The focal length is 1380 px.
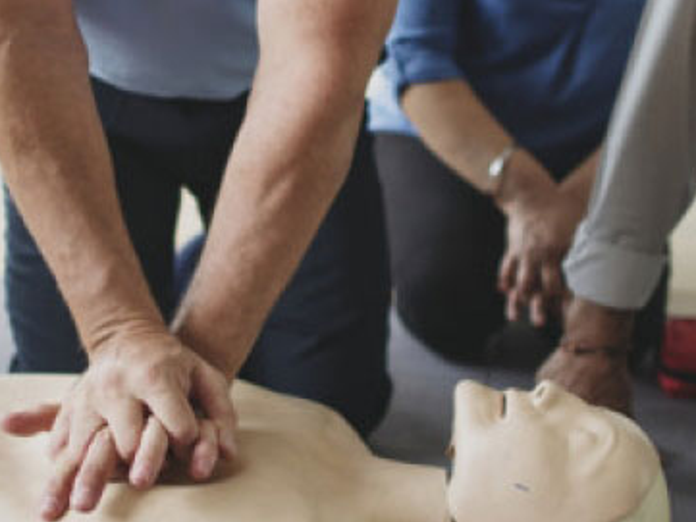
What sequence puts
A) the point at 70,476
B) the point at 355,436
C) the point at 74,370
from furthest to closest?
1. the point at 74,370
2. the point at 355,436
3. the point at 70,476

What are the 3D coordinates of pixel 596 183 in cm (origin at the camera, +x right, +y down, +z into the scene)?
(30, -10, 174)

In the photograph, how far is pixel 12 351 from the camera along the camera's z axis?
2.08 metres

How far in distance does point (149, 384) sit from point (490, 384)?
0.91m

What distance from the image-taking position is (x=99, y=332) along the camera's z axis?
4.40ft

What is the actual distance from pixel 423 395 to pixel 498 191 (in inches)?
12.5

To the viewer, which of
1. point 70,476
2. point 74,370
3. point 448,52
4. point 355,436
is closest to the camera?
point 70,476

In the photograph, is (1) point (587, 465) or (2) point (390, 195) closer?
(1) point (587, 465)

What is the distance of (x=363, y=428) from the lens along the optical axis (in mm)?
1838

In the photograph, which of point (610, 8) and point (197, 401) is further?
point (610, 8)

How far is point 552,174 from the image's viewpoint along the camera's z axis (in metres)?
2.19

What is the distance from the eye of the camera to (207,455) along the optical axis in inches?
49.0

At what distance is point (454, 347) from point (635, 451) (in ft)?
2.74

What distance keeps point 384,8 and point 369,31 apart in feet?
0.09

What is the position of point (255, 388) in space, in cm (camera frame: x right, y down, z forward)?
(-10, 14, 146)

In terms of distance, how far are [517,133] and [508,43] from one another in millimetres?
150

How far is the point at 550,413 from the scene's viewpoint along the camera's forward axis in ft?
4.41

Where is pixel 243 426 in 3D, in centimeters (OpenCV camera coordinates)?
(-10, 16, 136)

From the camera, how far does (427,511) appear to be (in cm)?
132

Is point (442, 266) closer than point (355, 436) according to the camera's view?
No

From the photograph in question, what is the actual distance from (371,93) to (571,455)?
4.73ft

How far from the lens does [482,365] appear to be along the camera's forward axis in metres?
2.15

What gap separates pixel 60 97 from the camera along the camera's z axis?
142cm
